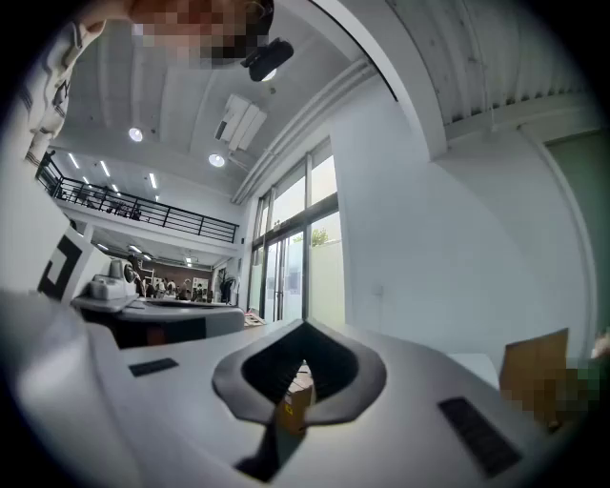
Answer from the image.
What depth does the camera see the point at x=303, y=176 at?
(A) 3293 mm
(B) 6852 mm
A
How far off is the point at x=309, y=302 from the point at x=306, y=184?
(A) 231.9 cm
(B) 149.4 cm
A
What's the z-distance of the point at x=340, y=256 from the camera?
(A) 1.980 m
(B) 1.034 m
A
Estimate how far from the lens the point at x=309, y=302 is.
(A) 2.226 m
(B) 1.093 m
A
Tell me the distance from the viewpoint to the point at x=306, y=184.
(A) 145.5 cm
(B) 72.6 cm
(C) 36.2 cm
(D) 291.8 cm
D
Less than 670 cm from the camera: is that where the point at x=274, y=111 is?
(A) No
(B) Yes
B
